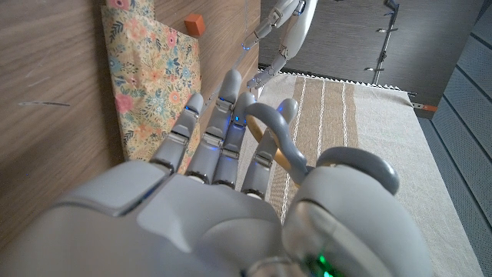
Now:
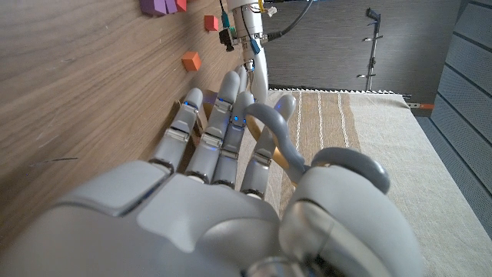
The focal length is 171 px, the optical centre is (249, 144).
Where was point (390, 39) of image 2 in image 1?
[405, 33]
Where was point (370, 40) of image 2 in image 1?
[384, 31]
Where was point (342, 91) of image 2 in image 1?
[348, 81]
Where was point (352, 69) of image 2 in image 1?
[361, 61]
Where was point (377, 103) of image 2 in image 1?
[380, 98]
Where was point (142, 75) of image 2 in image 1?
hidden
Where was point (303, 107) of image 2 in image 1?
[306, 93]
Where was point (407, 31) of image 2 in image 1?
[424, 26]
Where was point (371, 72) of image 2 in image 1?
[380, 66]
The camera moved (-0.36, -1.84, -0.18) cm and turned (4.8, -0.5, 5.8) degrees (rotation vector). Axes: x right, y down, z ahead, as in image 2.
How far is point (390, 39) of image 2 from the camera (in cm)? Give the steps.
In image 1: (405, 33)
Lens distortion: small, but non-square pixels can throw off triangulation
Estimated depth: about 159.2 cm
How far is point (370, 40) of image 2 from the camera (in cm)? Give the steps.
In image 1: (384, 31)
Lens distortion: small, but non-square pixels can throw off triangulation
Estimated depth: about 162.4 cm
